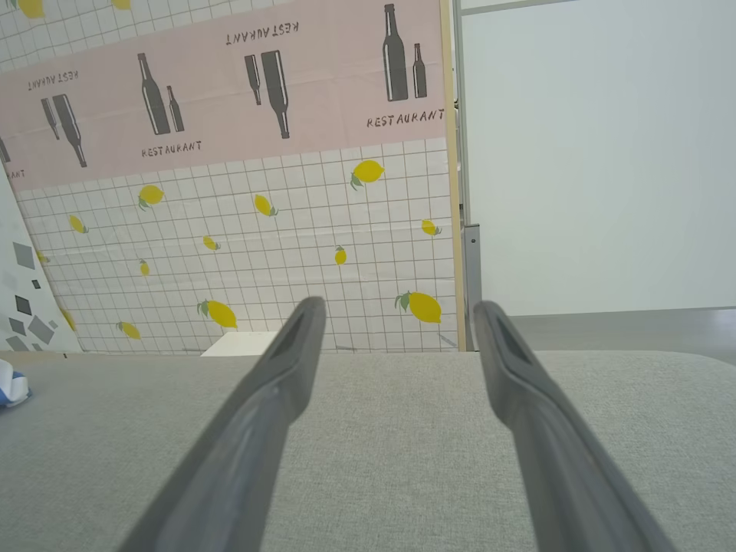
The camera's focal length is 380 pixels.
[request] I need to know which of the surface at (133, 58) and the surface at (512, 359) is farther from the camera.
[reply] The surface at (133, 58).
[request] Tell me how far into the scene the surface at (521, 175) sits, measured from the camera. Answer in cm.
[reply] Approximately 97.9 centimetres.
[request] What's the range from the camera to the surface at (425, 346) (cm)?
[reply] Approximately 101.7 centimetres.
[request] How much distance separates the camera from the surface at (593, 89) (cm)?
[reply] Approximately 88.0 centimetres.
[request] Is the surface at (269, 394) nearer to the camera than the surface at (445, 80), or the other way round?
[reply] The surface at (269, 394).
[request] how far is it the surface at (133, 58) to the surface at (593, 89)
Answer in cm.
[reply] Approximately 110.9 centimetres.
